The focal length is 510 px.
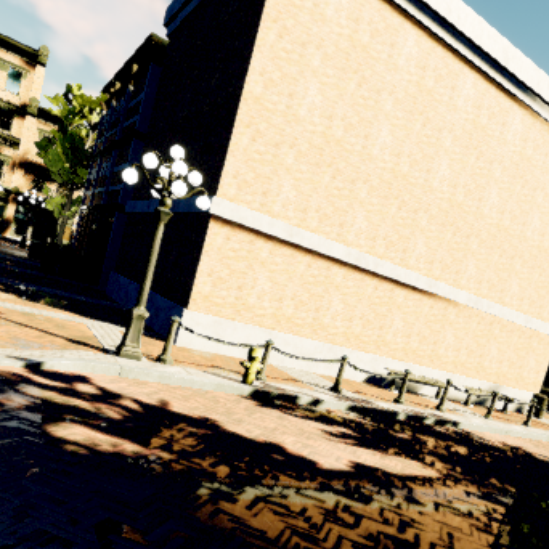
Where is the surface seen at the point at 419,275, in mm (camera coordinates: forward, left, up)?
(15154, -4354, -101)

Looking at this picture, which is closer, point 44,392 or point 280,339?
point 44,392

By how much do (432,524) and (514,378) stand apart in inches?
577

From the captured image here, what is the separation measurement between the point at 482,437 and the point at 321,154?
797 centimetres

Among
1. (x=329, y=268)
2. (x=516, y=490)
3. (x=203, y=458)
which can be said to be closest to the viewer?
(x=203, y=458)

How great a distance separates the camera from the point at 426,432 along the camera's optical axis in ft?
33.3

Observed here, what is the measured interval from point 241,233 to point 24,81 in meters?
42.1

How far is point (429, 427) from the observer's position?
10.8 meters

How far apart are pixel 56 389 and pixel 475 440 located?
8.62 metres

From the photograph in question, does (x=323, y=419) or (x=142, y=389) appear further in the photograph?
(x=323, y=419)

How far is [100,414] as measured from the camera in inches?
240

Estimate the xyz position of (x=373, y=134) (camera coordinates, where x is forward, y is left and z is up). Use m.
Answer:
(14.09, -2.64, 3.52)

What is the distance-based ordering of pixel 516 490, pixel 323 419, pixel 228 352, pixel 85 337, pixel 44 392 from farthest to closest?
pixel 228 352 > pixel 85 337 > pixel 323 419 > pixel 516 490 > pixel 44 392

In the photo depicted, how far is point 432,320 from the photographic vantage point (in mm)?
15722

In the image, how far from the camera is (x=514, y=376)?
1782cm

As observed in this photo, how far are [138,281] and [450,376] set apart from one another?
413 inches

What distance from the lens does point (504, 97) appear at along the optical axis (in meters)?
16.0

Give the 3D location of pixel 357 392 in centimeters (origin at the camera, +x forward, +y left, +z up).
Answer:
(1235, -208, -298)

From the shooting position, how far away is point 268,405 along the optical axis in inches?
350

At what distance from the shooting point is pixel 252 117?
41.4 ft

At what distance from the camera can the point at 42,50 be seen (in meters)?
47.1

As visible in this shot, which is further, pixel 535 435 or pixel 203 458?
pixel 535 435

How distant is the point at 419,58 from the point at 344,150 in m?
3.33
